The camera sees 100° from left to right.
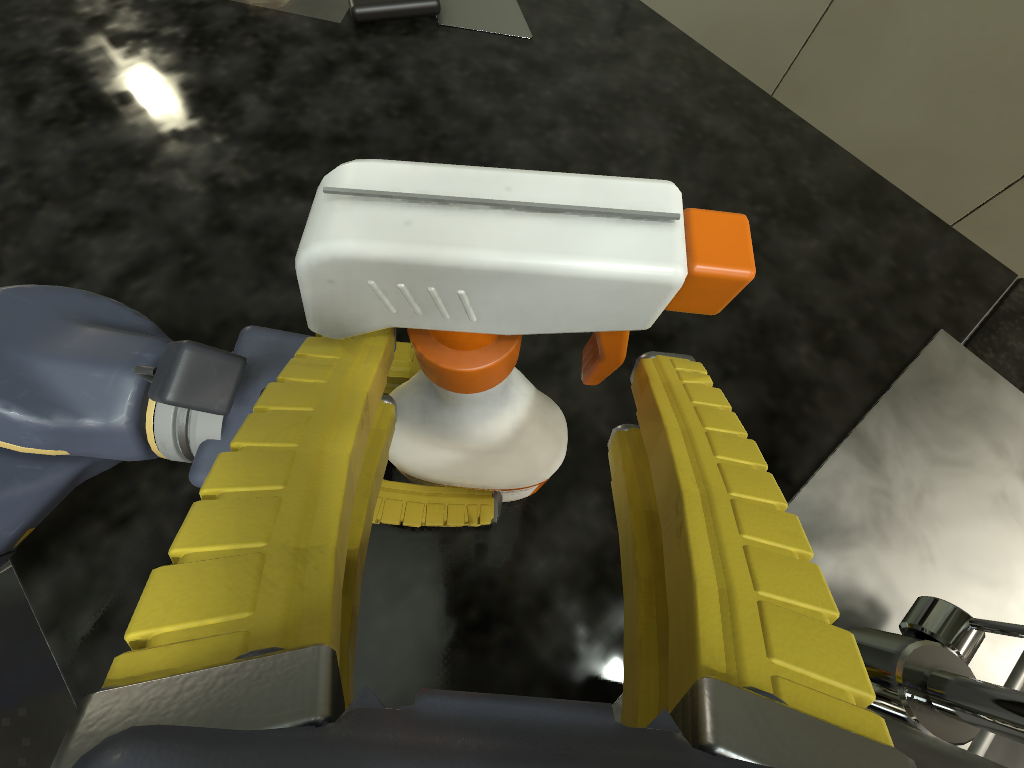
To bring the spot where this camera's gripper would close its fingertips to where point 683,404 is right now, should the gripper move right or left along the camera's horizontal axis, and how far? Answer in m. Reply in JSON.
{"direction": "right", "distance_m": 0.046}

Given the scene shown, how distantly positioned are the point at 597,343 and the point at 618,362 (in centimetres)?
1.0

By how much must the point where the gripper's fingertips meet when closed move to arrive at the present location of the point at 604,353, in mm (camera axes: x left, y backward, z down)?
(-26, 28, -12)

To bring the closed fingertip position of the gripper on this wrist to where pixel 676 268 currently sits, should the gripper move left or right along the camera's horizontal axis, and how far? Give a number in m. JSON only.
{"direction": "right", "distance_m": 0.030}

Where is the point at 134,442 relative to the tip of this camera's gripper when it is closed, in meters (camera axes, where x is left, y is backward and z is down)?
(0.190, -0.069, 0.025)

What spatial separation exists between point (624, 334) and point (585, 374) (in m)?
0.031

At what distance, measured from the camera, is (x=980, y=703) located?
0.723 feet

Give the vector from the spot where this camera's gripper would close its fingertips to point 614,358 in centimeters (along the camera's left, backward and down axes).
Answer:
(-2.9, 2.6, -1.1)

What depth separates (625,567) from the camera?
11.6cm

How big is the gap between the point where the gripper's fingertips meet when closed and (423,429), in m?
0.051

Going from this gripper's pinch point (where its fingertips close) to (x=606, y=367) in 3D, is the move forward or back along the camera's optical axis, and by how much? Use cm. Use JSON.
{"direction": "back", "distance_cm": 2.0}

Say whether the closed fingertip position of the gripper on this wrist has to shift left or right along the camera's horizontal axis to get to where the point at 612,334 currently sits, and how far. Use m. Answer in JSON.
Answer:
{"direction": "right", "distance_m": 0.026}

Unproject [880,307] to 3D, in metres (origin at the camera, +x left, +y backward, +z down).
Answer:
(-0.351, -0.408, -0.073)

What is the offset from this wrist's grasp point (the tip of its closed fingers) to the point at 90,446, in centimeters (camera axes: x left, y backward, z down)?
(20.9, -6.6, 2.7)

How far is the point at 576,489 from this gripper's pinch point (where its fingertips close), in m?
0.203

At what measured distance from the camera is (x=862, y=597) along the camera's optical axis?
31.1cm

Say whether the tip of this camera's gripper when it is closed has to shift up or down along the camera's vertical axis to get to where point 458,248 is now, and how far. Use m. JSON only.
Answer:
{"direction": "up", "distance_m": 0.029}

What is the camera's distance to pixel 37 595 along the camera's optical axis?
0.281 m

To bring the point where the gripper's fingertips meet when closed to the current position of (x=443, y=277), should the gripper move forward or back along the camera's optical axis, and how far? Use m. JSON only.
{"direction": "back", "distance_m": 0.065}
